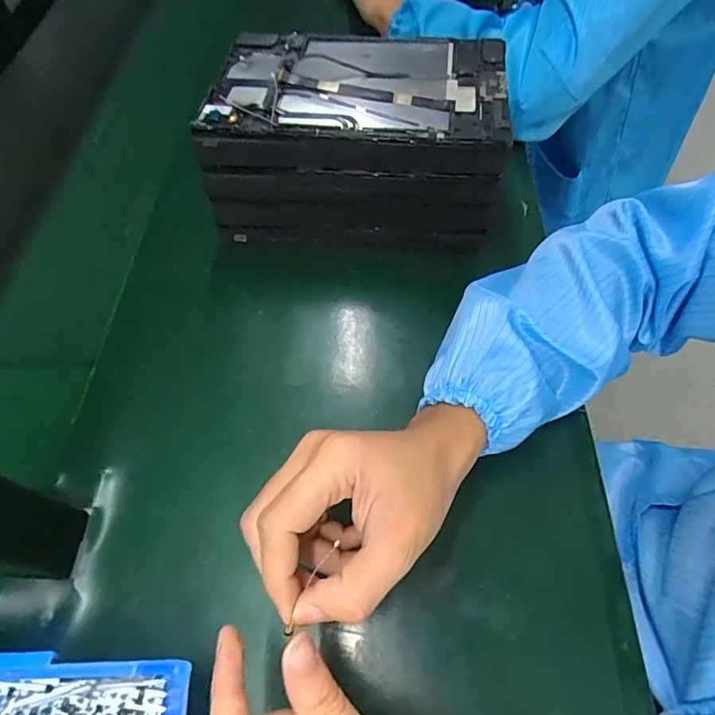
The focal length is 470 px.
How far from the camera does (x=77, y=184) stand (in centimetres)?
57.6

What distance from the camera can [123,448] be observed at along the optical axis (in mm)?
353

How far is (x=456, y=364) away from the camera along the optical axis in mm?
301

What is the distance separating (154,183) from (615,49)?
47.3 centimetres

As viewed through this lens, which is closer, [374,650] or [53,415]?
[374,650]

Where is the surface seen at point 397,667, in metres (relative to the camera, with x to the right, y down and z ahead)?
(0.024, 0.183, 0.278)

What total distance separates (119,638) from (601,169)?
0.841 metres

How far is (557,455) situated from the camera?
1.081ft

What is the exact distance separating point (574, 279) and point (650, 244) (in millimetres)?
50

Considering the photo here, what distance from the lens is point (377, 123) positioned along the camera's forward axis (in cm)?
35.5

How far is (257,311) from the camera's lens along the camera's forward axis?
411 millimetres

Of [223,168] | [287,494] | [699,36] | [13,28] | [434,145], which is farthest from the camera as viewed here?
[13,28]

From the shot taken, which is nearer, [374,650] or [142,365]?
[374,650]

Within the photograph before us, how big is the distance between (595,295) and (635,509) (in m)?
0.237

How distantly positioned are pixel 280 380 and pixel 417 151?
20.4cm

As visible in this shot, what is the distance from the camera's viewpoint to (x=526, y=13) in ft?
1.426

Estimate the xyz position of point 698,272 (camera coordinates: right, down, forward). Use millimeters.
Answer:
(208, -52, 287)

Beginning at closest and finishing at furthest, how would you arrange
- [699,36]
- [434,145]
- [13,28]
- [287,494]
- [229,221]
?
[287,494] < [434,145] < [229,221] < [699,36] < [13,28]

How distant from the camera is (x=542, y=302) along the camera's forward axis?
32.4 centimetres

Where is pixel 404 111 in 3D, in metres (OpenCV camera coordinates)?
(0.036, -0.190, 0.364)

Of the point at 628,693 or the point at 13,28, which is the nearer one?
the point at 628,693

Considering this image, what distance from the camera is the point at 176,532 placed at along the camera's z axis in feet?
1.067

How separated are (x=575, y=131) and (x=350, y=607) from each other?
0.677m
